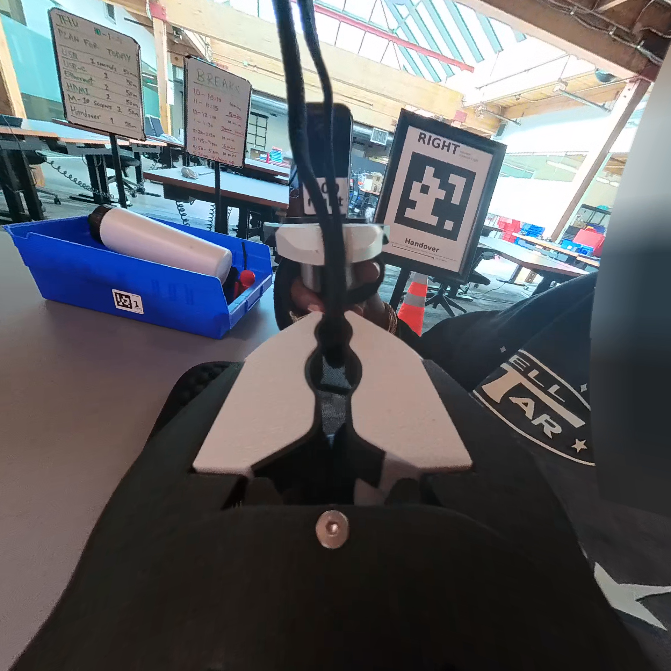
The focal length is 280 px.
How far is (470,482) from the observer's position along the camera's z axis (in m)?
0.060

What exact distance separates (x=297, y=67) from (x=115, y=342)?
1.342ft

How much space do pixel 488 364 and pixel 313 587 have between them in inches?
13.24

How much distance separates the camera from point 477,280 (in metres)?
2.729

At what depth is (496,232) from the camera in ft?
15.233

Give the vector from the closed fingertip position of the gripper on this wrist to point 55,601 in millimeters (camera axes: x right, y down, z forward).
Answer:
(-164, 166, 22)

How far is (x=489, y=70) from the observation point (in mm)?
4817

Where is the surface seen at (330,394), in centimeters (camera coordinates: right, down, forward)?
(-0.7, 8.1, 38.8)

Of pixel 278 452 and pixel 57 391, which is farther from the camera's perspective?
pixel 57 391

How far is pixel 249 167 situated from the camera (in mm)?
2436

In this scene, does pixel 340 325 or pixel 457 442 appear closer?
pixel 457 442

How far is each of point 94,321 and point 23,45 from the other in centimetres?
678.1

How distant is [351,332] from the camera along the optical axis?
0.363ft

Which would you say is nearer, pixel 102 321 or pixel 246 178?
pixel 102 321

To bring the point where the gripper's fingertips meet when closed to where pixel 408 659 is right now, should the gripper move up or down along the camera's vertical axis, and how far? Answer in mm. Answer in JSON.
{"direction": "down", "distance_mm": 52}

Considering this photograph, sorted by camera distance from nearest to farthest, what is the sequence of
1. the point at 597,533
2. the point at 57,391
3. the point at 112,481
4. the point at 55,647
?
the point at 55,647, the point at 597,533, the point at 112,481, the point at 57,391

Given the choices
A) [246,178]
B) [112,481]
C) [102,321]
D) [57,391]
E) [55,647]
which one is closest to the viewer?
[55,647]

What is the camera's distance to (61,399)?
280 mm

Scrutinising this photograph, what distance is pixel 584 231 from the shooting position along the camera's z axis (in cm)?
401.5

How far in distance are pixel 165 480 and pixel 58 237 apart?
0.551 m

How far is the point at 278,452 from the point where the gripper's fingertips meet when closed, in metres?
0.087

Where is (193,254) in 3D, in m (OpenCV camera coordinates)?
(-0.229, -0.131, 0.454)

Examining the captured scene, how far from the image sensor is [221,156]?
4.195ft

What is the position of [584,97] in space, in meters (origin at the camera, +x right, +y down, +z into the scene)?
(3.838, -3.665, 4.339)

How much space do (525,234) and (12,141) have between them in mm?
5858

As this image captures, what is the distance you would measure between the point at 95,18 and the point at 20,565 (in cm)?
781.0

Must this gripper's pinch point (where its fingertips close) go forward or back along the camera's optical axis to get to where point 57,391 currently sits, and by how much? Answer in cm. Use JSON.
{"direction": "forward", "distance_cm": 14.3}
